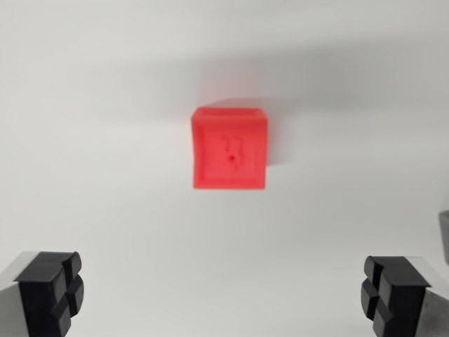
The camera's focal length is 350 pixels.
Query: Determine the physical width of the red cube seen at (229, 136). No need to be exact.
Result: about 5 cm
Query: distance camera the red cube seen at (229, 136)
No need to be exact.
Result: about 25 cm
